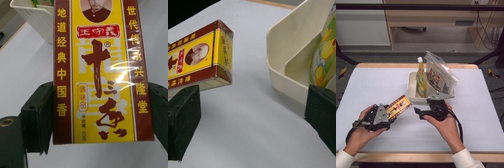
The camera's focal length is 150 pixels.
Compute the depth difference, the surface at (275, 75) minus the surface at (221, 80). 8 centimetres behind.
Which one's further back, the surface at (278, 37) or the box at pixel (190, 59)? The surface at (278, 37) lies farther out.
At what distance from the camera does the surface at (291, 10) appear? That's 42 centimetres.
